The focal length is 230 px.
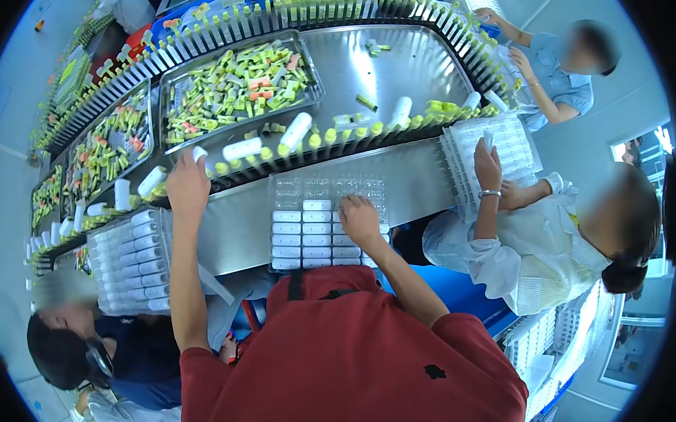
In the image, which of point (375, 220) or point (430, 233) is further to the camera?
point (430, 233)

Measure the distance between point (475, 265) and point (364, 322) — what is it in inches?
13.43

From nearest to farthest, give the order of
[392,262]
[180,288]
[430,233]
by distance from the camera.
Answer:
1. [180,288]
2. [392,262]
3. [430,233]

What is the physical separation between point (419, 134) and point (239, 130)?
564mm

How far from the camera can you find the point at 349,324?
341mm

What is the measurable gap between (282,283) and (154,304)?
35.2 cm

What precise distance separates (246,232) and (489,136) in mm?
702

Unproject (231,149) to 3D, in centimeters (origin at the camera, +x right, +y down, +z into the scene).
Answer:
(-20.4, -11.8, 40.6)

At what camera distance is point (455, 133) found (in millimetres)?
598

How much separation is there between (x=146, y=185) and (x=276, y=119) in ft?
1.447

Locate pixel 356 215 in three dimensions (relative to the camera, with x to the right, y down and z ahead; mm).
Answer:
(44, 10, 553)

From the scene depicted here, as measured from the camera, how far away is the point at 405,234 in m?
1.394

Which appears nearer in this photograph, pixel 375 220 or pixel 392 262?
pixel 392 262

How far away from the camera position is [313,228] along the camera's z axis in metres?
0.621

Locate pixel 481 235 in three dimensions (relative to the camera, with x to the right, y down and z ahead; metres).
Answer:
(0.371, 0.064, 0.515)

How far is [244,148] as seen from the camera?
0.407 m

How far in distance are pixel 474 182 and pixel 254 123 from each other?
68.9 centimetres

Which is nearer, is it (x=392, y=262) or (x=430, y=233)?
(x=392, y=262)

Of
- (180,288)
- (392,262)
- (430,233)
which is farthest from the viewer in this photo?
(430,233)

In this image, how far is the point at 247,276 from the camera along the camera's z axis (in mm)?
898

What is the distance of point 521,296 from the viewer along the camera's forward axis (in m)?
0.404

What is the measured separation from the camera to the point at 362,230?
537 mm

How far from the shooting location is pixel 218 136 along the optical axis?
65.2 cm
